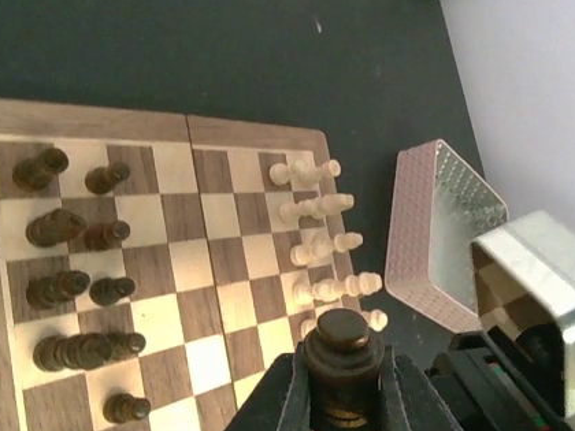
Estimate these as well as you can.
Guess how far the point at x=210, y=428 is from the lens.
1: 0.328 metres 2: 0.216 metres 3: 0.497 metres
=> 1: 0.328 metres
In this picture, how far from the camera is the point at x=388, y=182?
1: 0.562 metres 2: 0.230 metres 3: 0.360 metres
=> 1: 0.562 metres
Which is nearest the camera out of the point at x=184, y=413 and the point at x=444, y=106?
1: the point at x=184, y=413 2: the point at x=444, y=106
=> 1: the point at x=184, y=413
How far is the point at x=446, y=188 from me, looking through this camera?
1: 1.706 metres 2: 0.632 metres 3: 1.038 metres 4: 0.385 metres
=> 2: 0.632 metres
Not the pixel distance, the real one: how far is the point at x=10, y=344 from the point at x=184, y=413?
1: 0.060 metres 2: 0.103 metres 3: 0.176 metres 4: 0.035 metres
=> 2: 0.103 metres
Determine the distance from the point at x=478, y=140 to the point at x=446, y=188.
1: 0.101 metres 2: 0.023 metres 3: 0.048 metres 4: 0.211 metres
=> 4: 0.211 metres
